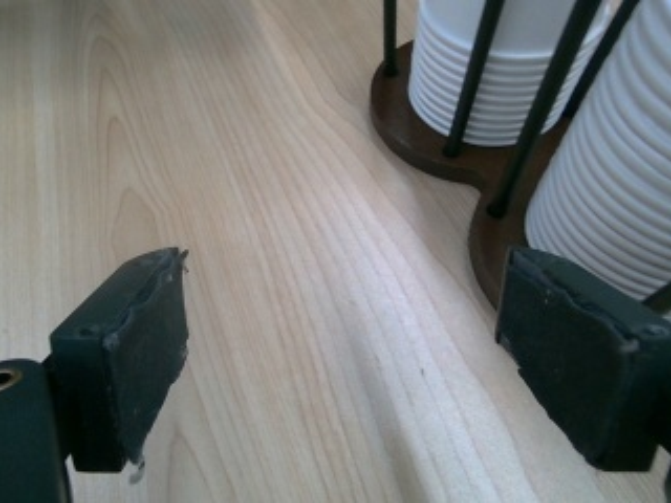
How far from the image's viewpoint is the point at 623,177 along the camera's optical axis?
135mm

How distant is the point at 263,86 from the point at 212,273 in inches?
4.95

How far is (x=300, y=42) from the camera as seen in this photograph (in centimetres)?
28.6

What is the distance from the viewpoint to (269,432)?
16.5 cm

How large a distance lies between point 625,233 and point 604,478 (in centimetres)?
8.1

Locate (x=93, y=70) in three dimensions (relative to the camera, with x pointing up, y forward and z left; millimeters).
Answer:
(117, 281, 156)

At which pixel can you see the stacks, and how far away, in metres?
[659,158], 0.123 metres

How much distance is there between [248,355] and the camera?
0.180 metres

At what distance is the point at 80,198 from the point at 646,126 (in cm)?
23.6

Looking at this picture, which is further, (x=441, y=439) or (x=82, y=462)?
(x=441, y=439)

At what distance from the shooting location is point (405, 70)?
250 mm

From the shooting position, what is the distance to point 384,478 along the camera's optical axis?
15.6 cm

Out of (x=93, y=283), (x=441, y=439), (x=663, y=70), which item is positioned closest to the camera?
(x=663, y=70)

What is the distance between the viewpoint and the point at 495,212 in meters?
0.197

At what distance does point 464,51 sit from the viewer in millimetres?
184

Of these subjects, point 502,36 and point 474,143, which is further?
point 474,143

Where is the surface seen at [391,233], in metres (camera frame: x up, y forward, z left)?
(0.008, 0.209, -0.025)

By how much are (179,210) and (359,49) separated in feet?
0.497
